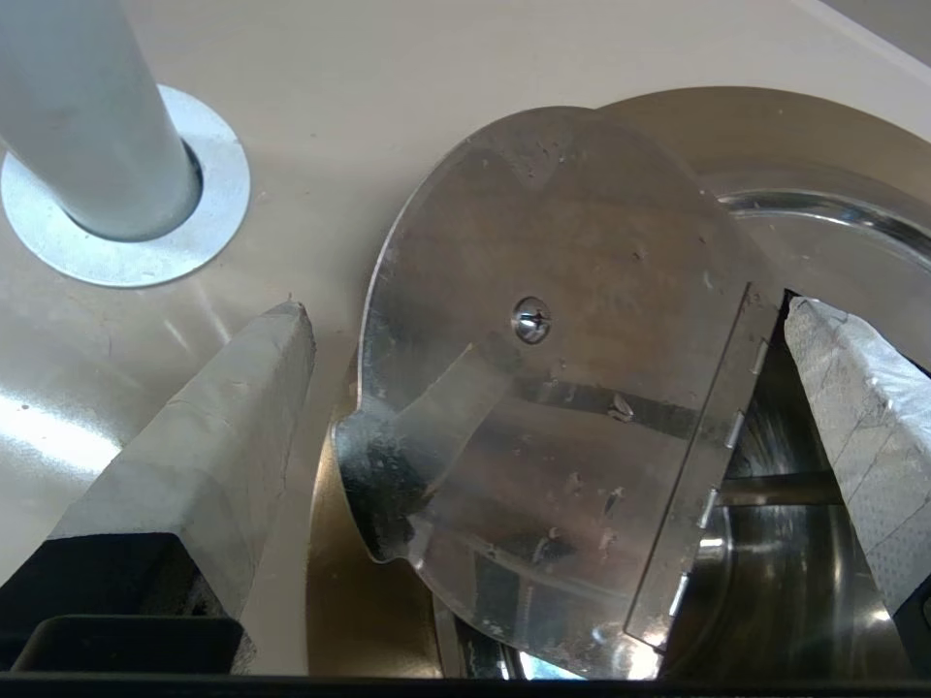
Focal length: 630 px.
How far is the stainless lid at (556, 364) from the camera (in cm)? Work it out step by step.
Actual size ≈ 13.1 cm
Opposite edges: (459, 617), (646, 135)
Apparent size = √((646 - 459)² + (617 - 135)²) = 517 px
Depth = focal length × actual size / apparent size = 630 × 13.1 / 517 = 16.0 cm
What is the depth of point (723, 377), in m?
0.187
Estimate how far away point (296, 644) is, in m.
0.153
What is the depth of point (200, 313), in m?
0.168
